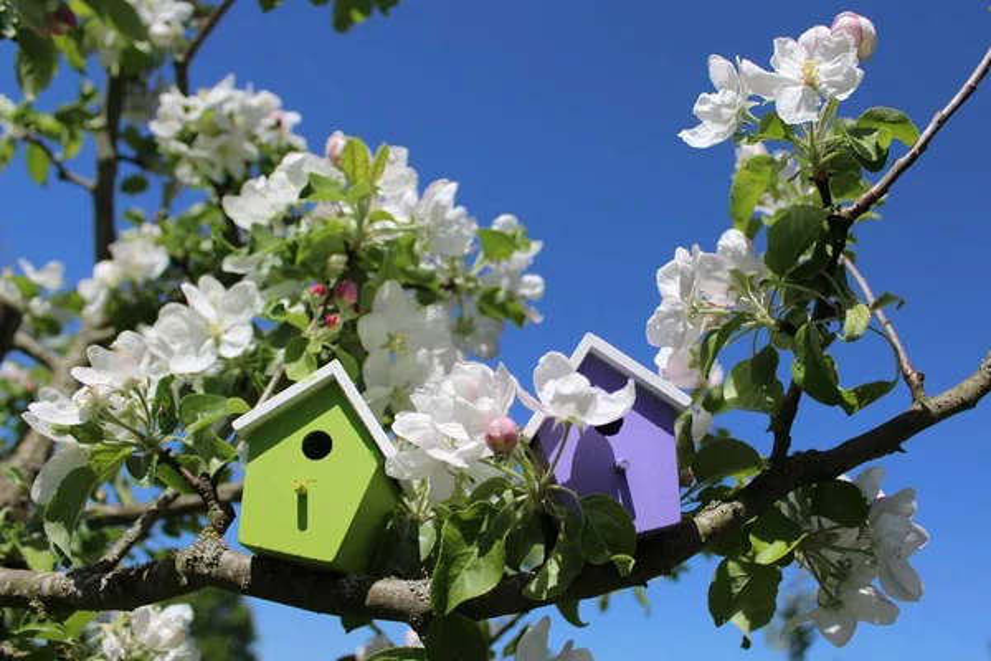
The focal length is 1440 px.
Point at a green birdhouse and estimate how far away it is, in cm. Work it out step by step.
Pixel: (316, 475)
Opposite edges: (314, 372), (319, 565)
Apparent size = sqrt((319 - 314)^2 + (565 - 372)^2) = 193 px
Actual size ≈ 7.4 cm
Distance from the camera = focal length * actual size / apparent size = 1440 * 7.4 / 193 = 55.2 cm
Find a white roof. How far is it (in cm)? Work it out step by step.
Pixel: (623, 369)
Opposite edges: (534, 413), (691, 399)
Apparent size = sqrt((691 - 534)^2 + (413 - 399)^2) = 158 px
Actual size ≈ 5.9 cm
Distance from the camera = focal length * actual size / apparent size = 1440 * 5.9 / 158 = 53.8 cm
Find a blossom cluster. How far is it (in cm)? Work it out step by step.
Pixel: (785, 81)
Opposite edges: (679, 134), (876, 37)
Apparent size = sqrt((876 - 679)^2 + (134 - 37)^2) = 220 px
Actual size ≈ 8.3 cm
Distance from the camera = focal length * actual size / apparent size = 1440 * 8.3 / 220 = 54.3 cm
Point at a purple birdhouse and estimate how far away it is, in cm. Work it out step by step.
Pixel: (621, 442)
Opposite edges: (588, 334), (649, 532)
Apparent size = sqrt((649 - 588)^2 + (532 - 334)^2) = 207 px
Actual size ≈ 7.6 cm
Distance from the camera = focal length * actual size / apparent size = 1440 * 7.6 / 207 = 52.9 cm
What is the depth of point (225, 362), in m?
0.74
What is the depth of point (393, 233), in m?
0.77
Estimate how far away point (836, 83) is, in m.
0.54
